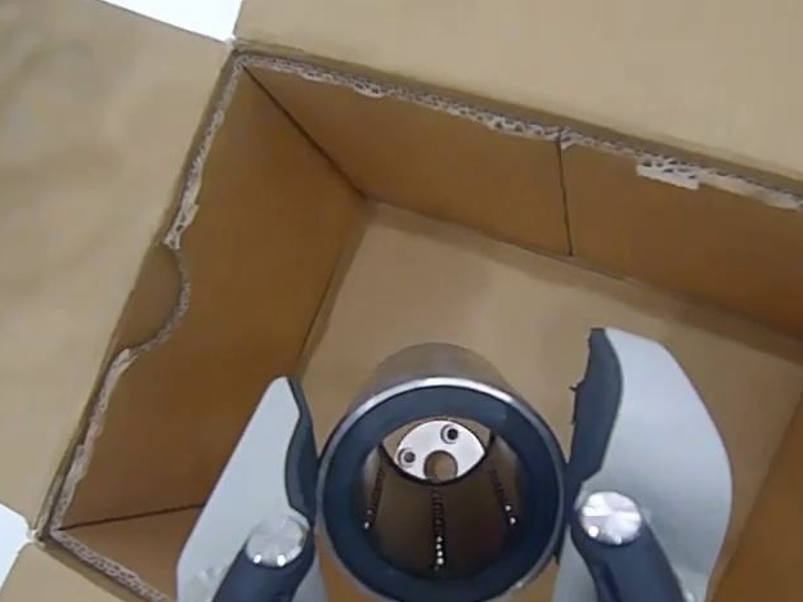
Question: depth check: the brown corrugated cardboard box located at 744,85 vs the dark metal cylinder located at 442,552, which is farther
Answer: the brown corrugated cardboard box

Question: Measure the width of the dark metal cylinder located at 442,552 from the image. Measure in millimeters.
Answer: ~45mm

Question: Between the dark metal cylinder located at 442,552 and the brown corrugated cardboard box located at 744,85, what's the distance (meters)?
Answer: ~0.183m

